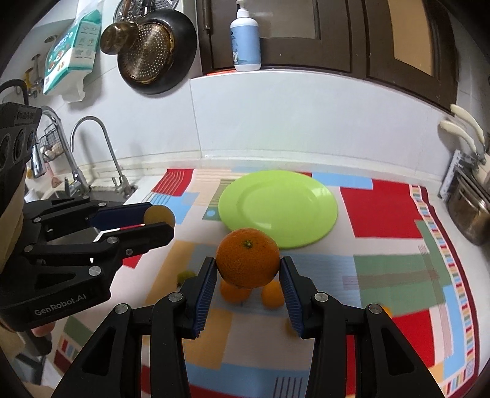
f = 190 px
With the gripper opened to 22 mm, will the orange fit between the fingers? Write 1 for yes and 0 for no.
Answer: 0
